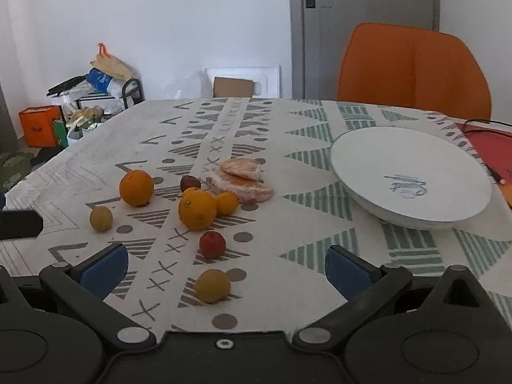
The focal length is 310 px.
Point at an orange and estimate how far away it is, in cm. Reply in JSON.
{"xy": [136, 185], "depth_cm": 33.3}
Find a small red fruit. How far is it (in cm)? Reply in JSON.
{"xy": [212, 243], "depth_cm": 26.4}
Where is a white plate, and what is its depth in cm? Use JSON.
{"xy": [414, 180], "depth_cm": 32.9}
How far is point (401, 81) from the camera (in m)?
0.728
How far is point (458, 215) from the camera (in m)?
0.240
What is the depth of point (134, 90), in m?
1.913
